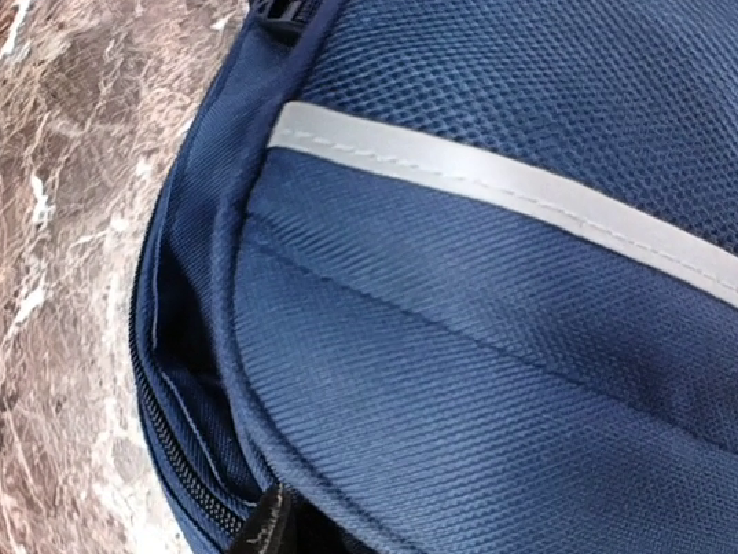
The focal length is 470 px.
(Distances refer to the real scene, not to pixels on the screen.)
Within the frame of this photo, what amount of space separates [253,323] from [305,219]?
0.061 ft

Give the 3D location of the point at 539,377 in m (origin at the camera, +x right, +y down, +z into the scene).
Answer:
(0.024, 0.014, 0.062)

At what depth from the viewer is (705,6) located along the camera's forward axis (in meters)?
0.063

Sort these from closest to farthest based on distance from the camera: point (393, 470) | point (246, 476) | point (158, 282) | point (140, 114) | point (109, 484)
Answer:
point (393, 470) → point (246, 476) → point (158, 282) → point (109, 484) → point (140, 114)

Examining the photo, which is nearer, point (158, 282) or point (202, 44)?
point (158, 282)

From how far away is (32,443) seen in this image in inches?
5.62

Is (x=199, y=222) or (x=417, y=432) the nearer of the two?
(x=417, y=432)

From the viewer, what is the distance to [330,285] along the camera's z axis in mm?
72

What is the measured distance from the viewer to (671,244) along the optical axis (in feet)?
0.194

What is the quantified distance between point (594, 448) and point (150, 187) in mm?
174

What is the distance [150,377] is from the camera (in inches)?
4.05

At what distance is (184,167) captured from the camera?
128 millimetres

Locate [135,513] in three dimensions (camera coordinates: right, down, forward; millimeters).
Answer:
(-81, 83, 136)

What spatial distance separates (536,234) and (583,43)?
0.116ft

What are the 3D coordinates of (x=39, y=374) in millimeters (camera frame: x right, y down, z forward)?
(-129, 39, 150)

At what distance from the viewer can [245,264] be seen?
76mm

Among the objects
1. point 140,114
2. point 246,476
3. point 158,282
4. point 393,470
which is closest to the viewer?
point 393,470

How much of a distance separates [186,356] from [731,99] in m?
0.128

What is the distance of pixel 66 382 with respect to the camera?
15.0 centimetres

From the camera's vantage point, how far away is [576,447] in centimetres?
5.8

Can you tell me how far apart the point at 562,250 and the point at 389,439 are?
0.117ft

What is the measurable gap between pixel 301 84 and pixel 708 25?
3.03 inches
